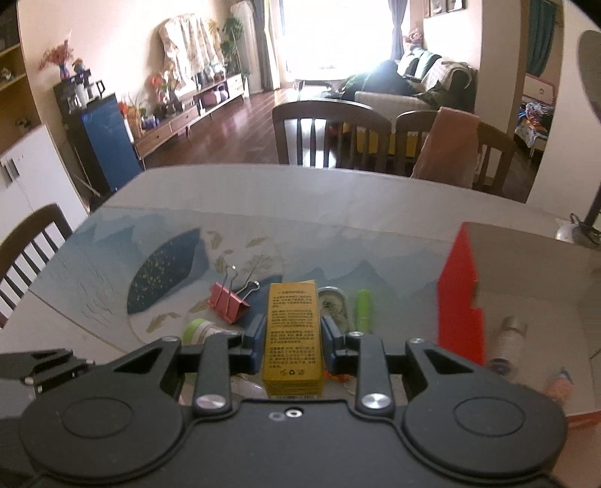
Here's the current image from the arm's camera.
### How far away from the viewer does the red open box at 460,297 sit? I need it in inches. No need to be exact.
Around 9 in

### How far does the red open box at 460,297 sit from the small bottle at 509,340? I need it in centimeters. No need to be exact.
Around 9 cm

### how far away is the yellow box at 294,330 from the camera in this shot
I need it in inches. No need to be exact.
Around 5 in

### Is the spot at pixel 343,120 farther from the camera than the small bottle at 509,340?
Yes

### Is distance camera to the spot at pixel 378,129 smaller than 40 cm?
No

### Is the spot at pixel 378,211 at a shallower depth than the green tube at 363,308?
No

